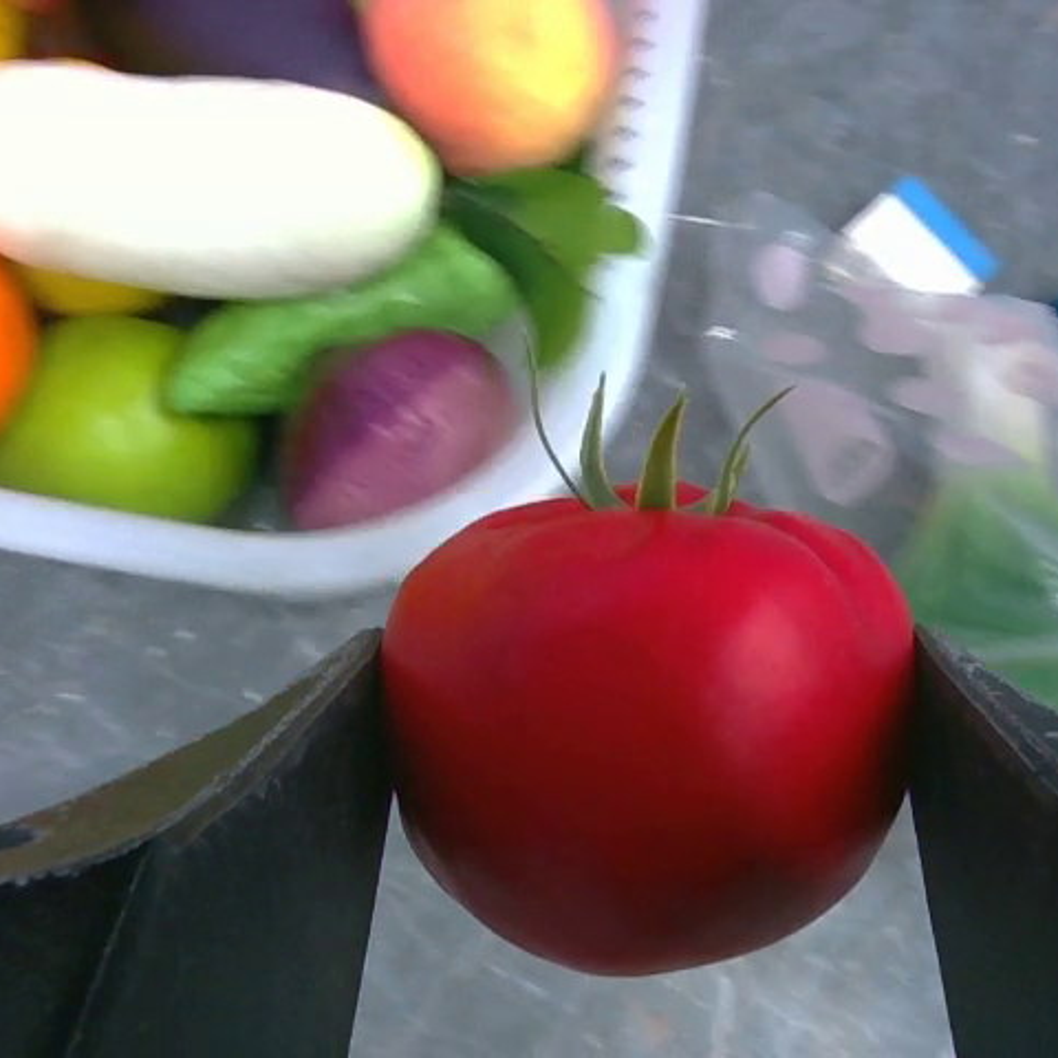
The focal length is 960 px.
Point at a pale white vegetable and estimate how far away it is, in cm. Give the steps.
Location: (186, 186)
Endpoints: (150, 287), (169, 79)
Size in the image = √((169 - 150)² + (287 - 79)²) = 209 px
Physical size ≈ 5.4 cm
Distance = focal length · physical size / size in the image = 960 · 5.4 / 209 = 24.8 cm
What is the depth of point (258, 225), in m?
0.25
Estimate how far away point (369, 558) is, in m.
0.23
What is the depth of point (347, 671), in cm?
12.2
